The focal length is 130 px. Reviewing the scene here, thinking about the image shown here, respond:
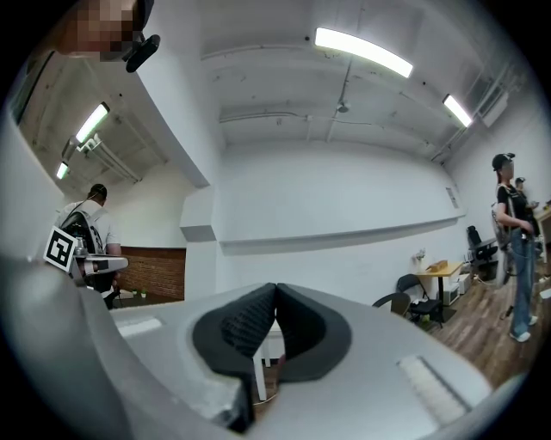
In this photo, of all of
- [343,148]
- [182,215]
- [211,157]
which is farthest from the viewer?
[343,148]

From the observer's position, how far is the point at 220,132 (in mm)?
1699

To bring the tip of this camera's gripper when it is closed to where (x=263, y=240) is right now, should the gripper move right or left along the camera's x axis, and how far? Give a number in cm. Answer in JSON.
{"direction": "left", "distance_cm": 13.7}

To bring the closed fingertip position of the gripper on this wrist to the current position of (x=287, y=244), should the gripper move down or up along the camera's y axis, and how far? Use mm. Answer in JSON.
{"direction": "down", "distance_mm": 248}

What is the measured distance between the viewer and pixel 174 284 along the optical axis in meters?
1.384

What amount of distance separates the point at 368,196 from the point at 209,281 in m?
2.263

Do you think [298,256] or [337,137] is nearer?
[298,256]

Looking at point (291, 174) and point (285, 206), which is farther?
point (291, 174)

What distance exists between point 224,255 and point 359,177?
2170mm

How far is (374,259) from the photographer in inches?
56.70

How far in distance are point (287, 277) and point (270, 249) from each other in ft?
1.223

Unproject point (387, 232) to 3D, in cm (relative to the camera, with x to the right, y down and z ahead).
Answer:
(162.5, 18.9, 155.8)

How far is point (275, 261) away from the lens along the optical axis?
1.474 metres

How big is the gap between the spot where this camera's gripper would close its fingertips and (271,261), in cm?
143.8

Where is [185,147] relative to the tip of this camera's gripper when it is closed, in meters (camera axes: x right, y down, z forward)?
(-0.820, -0.710, 0.838)

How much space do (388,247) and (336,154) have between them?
1.626 m

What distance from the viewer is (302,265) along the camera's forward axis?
145.1cm

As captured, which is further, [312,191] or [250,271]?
[312,191]

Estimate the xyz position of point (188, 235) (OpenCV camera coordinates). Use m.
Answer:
(-1.032, 0.190, 1.335)

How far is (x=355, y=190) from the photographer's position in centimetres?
161.8

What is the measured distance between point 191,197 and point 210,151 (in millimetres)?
630

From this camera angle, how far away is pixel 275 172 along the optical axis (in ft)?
5.672

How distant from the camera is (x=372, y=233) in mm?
1562

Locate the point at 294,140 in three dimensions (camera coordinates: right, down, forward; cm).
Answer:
(29.0, -133.9, 198.3)

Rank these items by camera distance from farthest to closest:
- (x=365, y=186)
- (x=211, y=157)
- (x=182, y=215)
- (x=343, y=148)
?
(x=343, y=148), (x=365, y=186), (x=211, y=157), (x=182, y=215)

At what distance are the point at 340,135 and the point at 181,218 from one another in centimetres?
272.0

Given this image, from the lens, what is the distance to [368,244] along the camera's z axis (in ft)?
4.961
